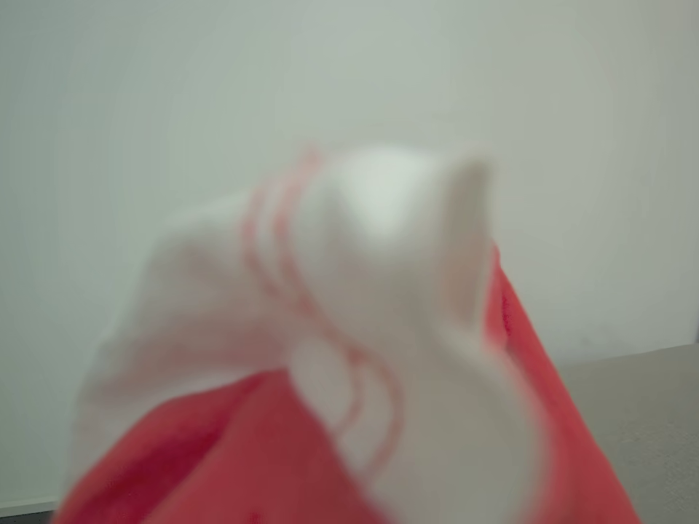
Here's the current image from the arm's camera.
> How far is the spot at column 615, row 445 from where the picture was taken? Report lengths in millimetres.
364
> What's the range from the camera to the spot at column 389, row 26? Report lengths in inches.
27.0
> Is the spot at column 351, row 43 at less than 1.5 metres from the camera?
Yes
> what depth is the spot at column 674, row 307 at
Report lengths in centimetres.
92.4
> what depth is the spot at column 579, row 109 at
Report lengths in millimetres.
768
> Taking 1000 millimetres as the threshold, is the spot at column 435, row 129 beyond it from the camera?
No
